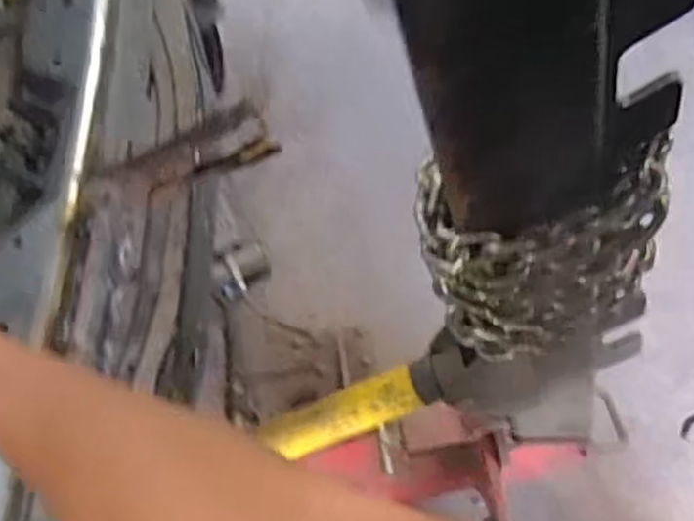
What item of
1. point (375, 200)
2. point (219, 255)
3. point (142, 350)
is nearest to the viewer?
point (142, 350)

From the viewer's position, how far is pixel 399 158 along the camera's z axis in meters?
1.633

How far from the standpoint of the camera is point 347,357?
1.376m

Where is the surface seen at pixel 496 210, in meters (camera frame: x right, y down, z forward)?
(0.114, -0.038, 0.584)

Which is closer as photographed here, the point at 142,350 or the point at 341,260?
the point at 142,350

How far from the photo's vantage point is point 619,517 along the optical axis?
1294mm

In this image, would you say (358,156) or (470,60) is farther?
(358,156)

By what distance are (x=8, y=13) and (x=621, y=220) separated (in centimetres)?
68.7

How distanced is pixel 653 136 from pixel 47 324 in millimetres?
512

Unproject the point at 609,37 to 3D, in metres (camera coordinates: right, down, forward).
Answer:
(0.166, -0.141, 0.483)

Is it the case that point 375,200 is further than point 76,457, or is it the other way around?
point 375,200

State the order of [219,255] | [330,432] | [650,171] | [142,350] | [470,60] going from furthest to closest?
1. [219,255]
2. [330,432]
3. [142,350]
4. [650,171]
5. [470,60]

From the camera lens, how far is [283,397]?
1.269 m

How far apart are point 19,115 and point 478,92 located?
47.5cm

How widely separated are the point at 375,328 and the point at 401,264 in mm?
176

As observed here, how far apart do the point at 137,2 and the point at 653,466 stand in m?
1.089

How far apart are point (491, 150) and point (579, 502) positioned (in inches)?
37.92

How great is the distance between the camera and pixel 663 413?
1318 mm

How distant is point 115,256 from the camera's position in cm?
74.9

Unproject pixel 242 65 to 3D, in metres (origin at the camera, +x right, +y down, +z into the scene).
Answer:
(-0.217, -0.406, 1.607)

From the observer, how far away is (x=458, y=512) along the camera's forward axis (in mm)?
1333

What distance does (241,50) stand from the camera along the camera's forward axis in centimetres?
160.5

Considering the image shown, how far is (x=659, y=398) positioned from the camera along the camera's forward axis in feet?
4.365
